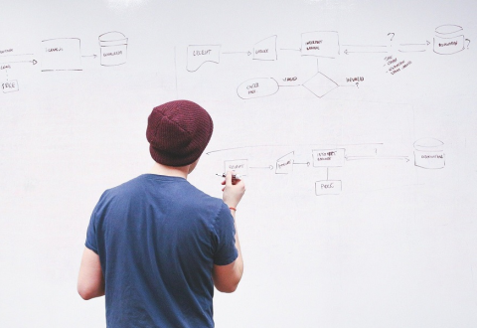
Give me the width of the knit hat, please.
0.23 metres.

